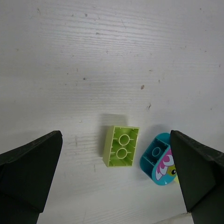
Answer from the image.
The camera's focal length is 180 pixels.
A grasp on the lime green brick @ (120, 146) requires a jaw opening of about 3.6 centimetres.
